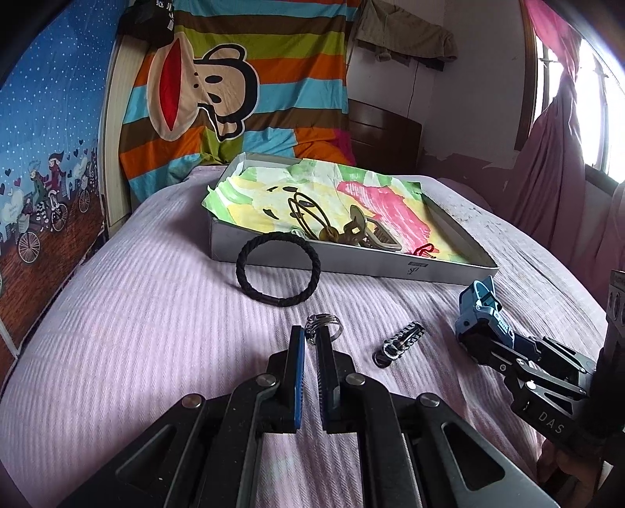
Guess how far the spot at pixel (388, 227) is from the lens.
320 mm.

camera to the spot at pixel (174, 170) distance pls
935 mm.

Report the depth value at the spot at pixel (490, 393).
127 mm.

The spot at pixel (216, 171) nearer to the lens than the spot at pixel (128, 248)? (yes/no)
No.

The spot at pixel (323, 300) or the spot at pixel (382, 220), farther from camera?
The spot at pixel (382, 220).

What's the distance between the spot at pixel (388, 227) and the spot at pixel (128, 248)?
308 mm.

